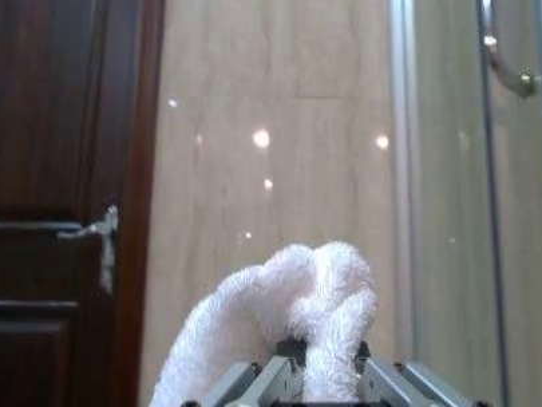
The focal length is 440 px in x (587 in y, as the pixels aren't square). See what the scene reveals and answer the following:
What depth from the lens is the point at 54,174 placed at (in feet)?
3.401

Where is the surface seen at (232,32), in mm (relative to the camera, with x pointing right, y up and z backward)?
(-85, 285, -973)

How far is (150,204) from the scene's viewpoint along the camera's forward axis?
89.5 cm

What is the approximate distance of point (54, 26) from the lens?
1108mm

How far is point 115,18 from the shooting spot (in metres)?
1.101

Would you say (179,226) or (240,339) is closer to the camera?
(240,339)

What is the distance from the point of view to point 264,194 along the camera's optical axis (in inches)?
35.41

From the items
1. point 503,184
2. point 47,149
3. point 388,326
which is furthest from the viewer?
point 47,149

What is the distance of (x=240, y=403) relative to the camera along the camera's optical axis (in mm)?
135

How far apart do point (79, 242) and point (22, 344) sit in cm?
20.1

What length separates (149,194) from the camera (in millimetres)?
896

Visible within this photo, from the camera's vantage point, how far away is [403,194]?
854 mm

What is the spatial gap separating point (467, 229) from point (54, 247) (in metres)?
0.894

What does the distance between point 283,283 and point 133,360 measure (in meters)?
0.716

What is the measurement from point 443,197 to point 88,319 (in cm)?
78.0

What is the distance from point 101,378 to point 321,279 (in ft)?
2.886

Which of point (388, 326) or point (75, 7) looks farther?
point (75, 7)

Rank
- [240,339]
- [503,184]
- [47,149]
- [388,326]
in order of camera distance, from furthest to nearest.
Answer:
[47,149], [388,326], [503,184], [240,339]

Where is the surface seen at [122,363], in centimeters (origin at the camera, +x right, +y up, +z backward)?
(-28.1, -22.8, -83.6)

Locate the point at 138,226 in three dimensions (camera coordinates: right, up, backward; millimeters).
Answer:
(-263, -35, -883)

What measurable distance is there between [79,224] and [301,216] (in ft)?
1.683

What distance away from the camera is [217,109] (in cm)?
94.1

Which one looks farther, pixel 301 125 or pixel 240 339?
pixel 301 125
